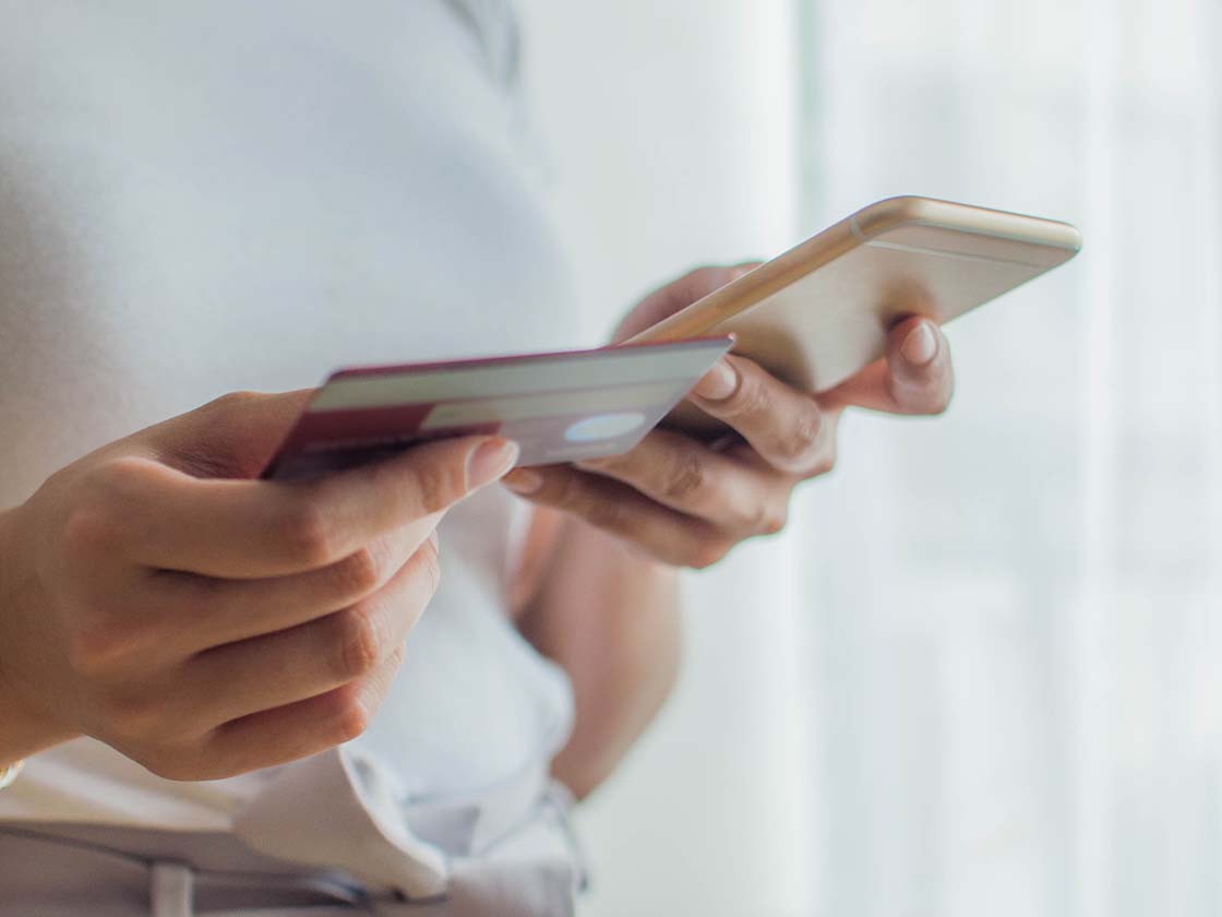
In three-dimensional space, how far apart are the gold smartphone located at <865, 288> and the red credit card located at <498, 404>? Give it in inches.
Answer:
approx 4 inches
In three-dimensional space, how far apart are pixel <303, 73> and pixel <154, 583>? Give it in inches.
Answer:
approx 9 inches
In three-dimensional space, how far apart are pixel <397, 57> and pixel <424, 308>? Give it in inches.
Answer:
approx 4 inches
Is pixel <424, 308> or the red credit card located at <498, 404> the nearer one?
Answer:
The red credit card located at <498, 404> is in front.
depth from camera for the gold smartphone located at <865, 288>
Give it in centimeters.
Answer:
The gold smartphone located at <865, 288> sits about 39 centimeters away.
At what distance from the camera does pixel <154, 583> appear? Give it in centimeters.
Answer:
I'd estimate 30 centimeters.
